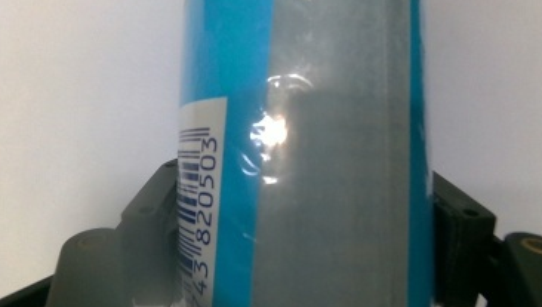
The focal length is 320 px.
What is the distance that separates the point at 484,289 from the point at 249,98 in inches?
2.69

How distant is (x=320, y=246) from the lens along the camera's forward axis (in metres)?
0.063

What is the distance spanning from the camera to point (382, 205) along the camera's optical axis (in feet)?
0.217

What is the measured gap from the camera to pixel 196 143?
0.071 metres

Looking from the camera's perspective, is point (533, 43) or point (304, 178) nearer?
point (304, 178)

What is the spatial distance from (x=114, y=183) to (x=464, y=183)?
0.561 ft

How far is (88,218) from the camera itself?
0.162 m

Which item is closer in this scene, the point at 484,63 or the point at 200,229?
the point at 200,229

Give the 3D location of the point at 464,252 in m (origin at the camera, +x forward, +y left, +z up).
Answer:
(0.073, -0.043, -0.022)

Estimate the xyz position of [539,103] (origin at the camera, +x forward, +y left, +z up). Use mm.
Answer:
(152, -125, 23)

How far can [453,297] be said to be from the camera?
75mm

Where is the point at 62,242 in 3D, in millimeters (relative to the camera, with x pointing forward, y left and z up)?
(162, 108, -46)

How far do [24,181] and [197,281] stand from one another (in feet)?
0.486

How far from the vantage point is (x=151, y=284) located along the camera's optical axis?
75 mm

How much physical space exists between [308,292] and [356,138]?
0.104 feet

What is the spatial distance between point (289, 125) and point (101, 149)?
0.441ft

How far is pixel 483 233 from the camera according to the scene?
7.2 cm

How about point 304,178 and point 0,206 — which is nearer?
point 304,178

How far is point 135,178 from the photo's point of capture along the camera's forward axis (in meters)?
0.161

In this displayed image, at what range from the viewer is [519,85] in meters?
0.153

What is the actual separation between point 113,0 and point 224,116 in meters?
0.139
